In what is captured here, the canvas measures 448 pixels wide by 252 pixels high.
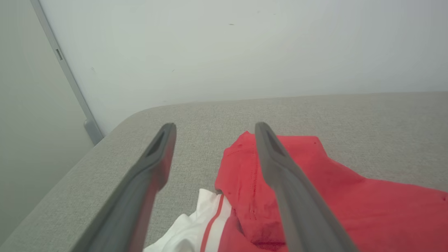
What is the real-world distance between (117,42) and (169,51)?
0.178 m

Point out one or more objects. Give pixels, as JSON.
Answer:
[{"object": "red fabric", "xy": [330, 203]}]

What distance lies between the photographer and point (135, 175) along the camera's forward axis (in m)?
0.074

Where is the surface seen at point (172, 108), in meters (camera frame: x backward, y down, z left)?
(-0.514, -0.045, 0.131)

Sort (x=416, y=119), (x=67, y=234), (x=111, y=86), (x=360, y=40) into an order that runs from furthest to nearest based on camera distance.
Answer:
(x=111, y=86) > (x=360, y=40) > (x=416, y=119) > (x=67, y=234)

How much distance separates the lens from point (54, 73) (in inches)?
25.69

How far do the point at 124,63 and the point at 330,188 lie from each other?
704mm

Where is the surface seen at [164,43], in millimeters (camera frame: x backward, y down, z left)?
(-614, -259, 190)

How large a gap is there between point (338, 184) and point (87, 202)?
323mm

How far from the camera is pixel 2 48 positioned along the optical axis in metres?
0.491

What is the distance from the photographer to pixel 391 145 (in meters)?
0.279

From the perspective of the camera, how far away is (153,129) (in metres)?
0.423

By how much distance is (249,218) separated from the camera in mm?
177

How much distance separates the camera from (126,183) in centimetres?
7.1

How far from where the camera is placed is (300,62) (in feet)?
1.914

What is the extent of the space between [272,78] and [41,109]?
73.6 cm

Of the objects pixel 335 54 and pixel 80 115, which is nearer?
pixel 335 54

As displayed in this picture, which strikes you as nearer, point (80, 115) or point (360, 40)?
point (360, 40)
